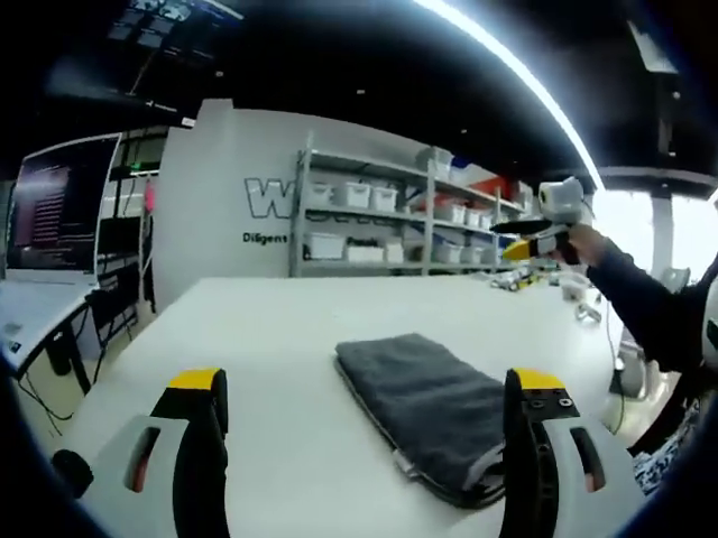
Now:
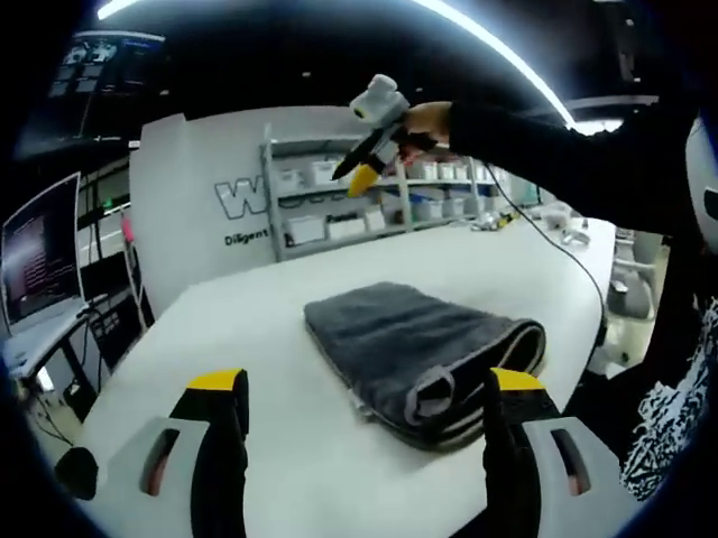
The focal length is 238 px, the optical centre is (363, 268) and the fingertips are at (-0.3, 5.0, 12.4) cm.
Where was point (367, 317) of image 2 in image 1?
[407, 374]
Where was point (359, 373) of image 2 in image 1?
[414, 439]
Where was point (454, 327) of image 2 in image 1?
[491, 400]
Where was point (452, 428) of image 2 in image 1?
[490, 490]
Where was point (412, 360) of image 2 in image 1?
[460, 430]
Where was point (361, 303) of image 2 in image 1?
[399, 356]
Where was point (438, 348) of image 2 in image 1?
[480, 420]
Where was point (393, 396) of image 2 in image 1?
[454, 467]
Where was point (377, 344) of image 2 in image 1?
[423, 408]
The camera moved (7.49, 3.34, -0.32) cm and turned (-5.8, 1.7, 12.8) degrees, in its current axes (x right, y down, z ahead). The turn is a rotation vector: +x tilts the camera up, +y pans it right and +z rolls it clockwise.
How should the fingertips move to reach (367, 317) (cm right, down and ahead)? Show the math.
Match in image 1: (407, 374)
Lens distortion: too large to triangulate
Depth ≈ 31.4 cm
Right of the camera ≈ 0.6 cm
Down from the camera ≈ 6.6 cm
Offset = (right, down, depth) − fingertips = (0.6, 6.6, 31.4) − (-0.3, 5.0, 12.4) = (0.9, 1.6, 19.0) cm
Is that point where the fingertips would close? no
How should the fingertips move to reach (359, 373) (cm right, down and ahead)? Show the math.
Match in image 1: (414, 439)
Lens distortion: too large to triangulate
Depth ≈ 19.6 cm
Right of the camera ≈ -0.3 cm
Down from the camera ≈ 9.3 cm
Offset = (right, down, depth) − fingertips = (-0.3, 9.3, 19.6) − (-0.3, 5.0, 12.4) = (0.0, 4.3, 7.2) cm
Is that point where the fingertips would close? no
